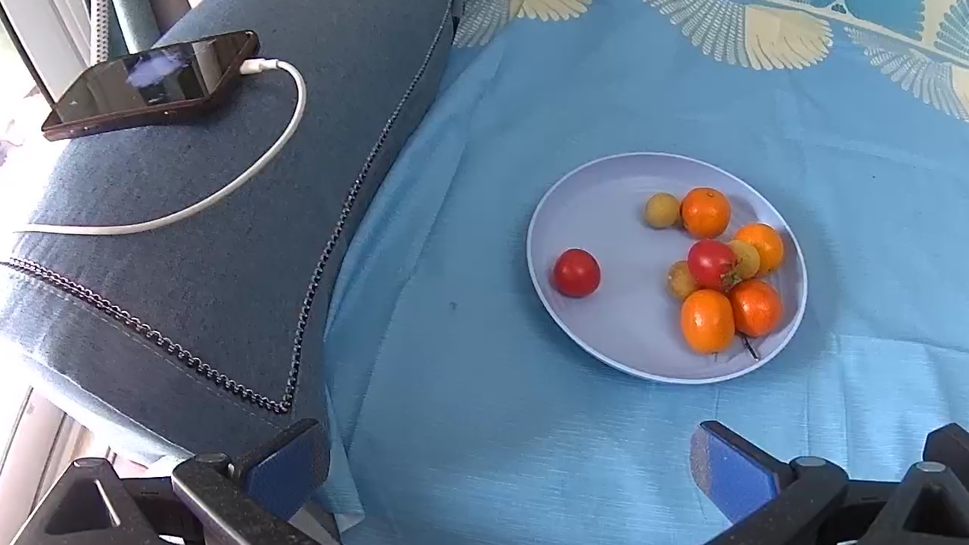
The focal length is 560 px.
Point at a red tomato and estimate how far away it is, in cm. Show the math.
Location: (710, 263)
Edges: (699, 288), (718, 241)
Apparent size = √((718 - 699)² + (288 - 241)²) = 51 px
Physical size ≈ 3.1 cm
Distance = focal length · physical size / apparent size = 560 · 3.1 / 51 = 34.0 cm
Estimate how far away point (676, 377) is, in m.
0.324
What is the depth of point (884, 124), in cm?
45.9
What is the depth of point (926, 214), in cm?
39.5
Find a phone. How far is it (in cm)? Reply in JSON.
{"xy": [152, 84], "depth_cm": 26.4}
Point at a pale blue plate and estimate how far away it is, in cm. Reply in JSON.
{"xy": [604, 211], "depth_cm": 39.5}
